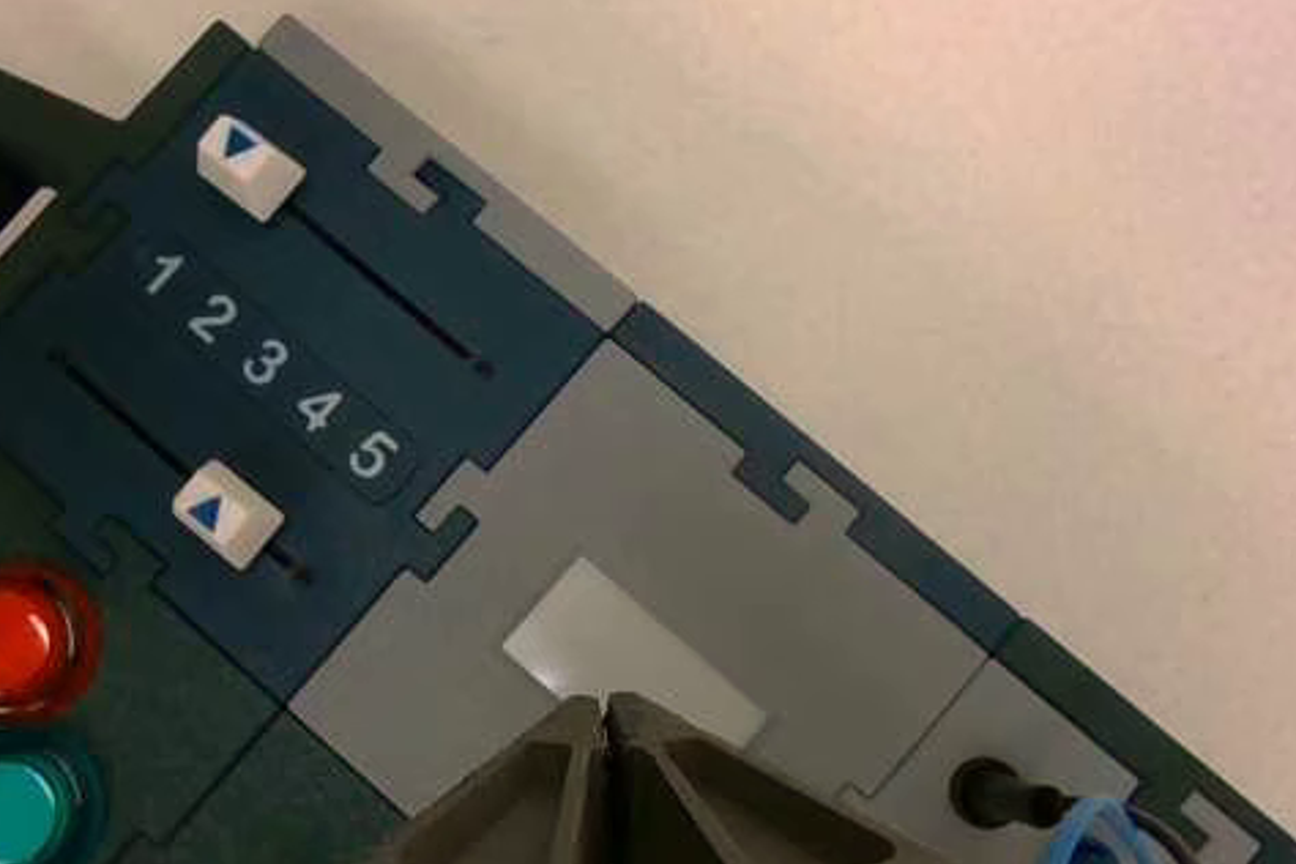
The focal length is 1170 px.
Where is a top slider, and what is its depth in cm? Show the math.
Location: (241, 162)
Opposite edges: (202, 135), (287, 199)
Span in pixels = √((287 - 202)² + (199 - 135)²) = 106 px
Actual span ≈ 2.0 cm
Depth = focal length × actual span / span in pixels = 1170 × 2.0 / 106 = 22.1 cm
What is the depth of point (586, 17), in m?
0.33
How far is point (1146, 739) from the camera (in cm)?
22.3
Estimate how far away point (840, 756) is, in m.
0.23
